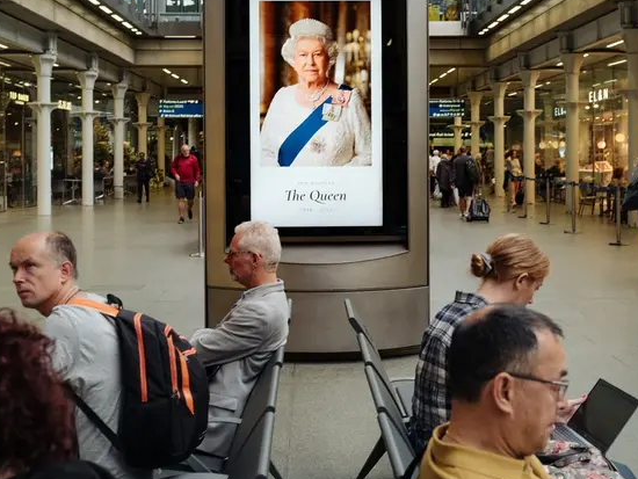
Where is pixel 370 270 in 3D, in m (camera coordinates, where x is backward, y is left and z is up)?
(-6.97, -0.41, -0.25)

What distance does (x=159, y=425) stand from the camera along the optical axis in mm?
2748

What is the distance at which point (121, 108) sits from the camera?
36.1 metres

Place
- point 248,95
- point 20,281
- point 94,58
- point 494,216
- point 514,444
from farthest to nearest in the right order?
point 94,58 → point 494,216 → point 248,95 → point 20,281 → point 514,444

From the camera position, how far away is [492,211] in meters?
27.5

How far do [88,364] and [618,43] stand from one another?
23.1 m

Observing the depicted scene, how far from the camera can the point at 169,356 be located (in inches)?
111

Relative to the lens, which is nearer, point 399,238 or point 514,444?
point 514,444

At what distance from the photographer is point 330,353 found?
7.02m

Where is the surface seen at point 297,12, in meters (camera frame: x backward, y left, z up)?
(-6.95, 0.17, 1.80)

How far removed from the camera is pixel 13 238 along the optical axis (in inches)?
717

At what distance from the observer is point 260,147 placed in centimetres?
699

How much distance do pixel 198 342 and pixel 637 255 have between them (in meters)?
12.0

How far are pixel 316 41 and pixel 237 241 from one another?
3004 mm

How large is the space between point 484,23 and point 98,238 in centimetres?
1649

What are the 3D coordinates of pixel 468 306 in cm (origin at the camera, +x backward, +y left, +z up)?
(-321, -54, -24)

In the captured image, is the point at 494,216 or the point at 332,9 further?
the point at 494,216

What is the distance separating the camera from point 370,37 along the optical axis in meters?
6.95

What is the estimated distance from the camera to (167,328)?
9.45 feet

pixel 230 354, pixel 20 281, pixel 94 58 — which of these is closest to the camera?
pixel 20 281

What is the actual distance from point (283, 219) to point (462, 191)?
1746cm

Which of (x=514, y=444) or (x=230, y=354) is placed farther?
(x=230, y=354)

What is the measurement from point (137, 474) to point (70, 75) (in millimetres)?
33492
